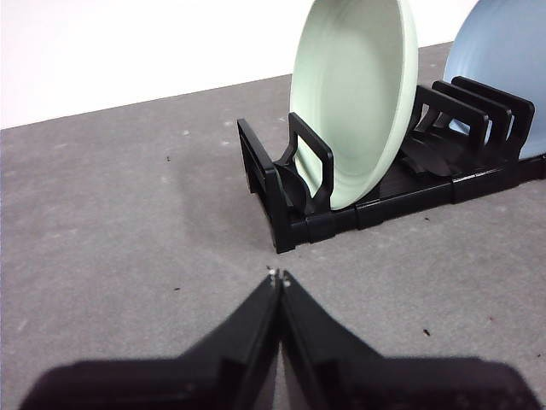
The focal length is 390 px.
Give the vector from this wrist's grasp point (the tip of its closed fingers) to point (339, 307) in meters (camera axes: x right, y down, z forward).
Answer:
(0.042, 0.045, 0.138)

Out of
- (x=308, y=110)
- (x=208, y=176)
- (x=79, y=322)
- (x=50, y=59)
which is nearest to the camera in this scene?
(x=79, y=322)

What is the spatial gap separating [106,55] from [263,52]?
0.917 ft

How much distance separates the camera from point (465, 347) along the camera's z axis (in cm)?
23.6

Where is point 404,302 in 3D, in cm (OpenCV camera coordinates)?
(8.7, 6.7, 26.9)

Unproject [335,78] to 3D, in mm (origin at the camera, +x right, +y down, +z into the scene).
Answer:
(53, -121, 369)

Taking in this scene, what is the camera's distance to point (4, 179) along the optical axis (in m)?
0.507

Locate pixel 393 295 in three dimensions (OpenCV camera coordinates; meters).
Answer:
(0.081, 0.064, 0.276)

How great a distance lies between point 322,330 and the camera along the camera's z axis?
3.50 inches

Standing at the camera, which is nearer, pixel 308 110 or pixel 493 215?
pixel 493 215

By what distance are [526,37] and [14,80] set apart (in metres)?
0.744

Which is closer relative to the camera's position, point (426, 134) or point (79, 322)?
point (79, 322)

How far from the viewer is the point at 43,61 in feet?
2.135

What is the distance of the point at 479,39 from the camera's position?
41.6cm

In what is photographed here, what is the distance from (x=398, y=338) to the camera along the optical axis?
0.246 metres

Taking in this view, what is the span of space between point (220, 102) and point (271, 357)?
618 mm

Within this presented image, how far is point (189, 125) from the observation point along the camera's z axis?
1.958 feet

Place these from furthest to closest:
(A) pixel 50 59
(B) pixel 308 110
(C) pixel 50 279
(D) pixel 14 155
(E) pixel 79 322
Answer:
(A) pixel 50 59
(D) pixel 14 155
(B) pixel 308 110
(C) pixel 50 279
(E) pixel 79 322

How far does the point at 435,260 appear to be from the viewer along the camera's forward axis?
29.9cm

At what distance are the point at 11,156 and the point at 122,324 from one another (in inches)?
16.96

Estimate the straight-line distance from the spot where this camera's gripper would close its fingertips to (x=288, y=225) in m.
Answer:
0.187

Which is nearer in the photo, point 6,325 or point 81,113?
point 6,325

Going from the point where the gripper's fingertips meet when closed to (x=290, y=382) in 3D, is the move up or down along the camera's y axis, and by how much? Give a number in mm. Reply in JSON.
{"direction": "down", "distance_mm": 20}

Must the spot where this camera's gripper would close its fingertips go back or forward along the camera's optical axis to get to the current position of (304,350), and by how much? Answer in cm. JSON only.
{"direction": "back", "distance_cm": 5.2}

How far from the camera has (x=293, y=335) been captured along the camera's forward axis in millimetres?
91

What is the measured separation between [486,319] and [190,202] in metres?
0.288

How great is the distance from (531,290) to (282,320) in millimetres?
232
